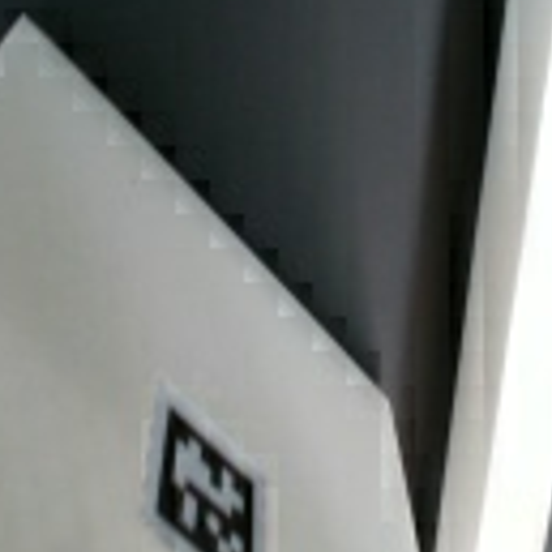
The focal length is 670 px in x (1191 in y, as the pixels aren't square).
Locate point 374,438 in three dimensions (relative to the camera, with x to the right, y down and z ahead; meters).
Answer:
(0.028, 0.026, 0.189)

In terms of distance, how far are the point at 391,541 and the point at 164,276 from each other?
6.8cm

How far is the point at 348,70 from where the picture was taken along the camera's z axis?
187 mm

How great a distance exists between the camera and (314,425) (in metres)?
0.172

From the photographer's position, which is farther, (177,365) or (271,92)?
(271,92)

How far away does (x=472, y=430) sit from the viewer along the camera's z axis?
192 mm

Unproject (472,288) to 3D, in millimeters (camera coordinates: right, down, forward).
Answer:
(58, 2, 196)

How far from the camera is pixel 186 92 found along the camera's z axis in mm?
185

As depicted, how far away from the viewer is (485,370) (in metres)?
0.185

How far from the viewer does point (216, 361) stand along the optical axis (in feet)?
0.521

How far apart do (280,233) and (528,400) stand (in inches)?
2.89

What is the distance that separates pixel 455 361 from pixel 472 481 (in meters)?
0.025

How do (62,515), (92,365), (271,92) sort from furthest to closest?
1. (271,92)
2. (92,365)
3. (62,515)

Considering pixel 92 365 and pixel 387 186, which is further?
pixel 387 186

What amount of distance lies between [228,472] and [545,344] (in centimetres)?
8.7

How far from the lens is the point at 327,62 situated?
0.186 m

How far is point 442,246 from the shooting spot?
7.84 inches

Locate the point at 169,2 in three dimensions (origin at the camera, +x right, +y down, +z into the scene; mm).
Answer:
(-28, -40, 180)

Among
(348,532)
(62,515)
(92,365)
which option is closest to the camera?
(62,515)

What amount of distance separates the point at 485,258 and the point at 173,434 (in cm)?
9.7

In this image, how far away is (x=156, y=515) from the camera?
125 mm

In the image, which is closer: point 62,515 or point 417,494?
point 62,515
